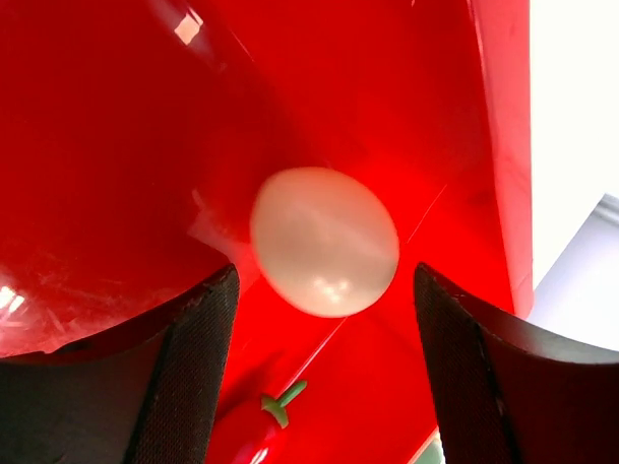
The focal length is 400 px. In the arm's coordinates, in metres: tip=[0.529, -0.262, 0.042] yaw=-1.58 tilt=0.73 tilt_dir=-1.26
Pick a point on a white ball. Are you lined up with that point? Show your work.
White ball: pixel (323, 236)
Spot straight below the gripper: (323, 270)
Error right in the image ≈ -0.003 m
Error up in the image ≈ 0.022 m
Image right, in the arm's axes = (cos(yaw), sin(yaw)) = (cos(-1.58), sin(-1.58)) = (-0.009, -1.000)
Image up, in the arm's axes = (-sin(yaw), cos(yaw)) = (1.000, -0.009)
Move = error right * image right + error up * image up = -0.003 * (-0.009, -1.000) + 0.022 * (1.000, -0.009) = (0.022, 0.003) m
New position = tip + move = (0.529, -0.262) + (0.022, 0.003) = (0.551, -0.259) m
Distance to move = sqrt(0.022^2 + 0.003^2) = 0.022 m
Lined up (within 0.02 m)? 0.022 >= 0.02, so no
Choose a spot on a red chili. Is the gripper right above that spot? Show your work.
Red chili: pixel (249, 436)
Spot straight below the gripper: (323, 270)
Error right in the image ≈ -0.042 m
Error up in the image ≈ -0.088 m
Image right, in the arm's axes = (cos(yaw), sin(yaw)) = (cos(-1.58), sin(-1.58)) = (-0.009, -1.000)
Image up, in the arm's axes = (-sin(yaw), cos(yaw)) = (1.000, -0.009)
Move = error right * image right + error up * image up = -0.042 * (-0.009, -1.000) + (-0.088) * (1.000, -0.009) = (-0.088, 0.043) m
New position = tip + move = (0.529, -0.262) + (-0.088, 0.043) = (0.441, -0.219) m
Distance to move = sqrt((-0.088)^2 + 0.043^2) = 0.098 m
Lined up (within 0.02 m)? 0.098 >= 0.02, so no
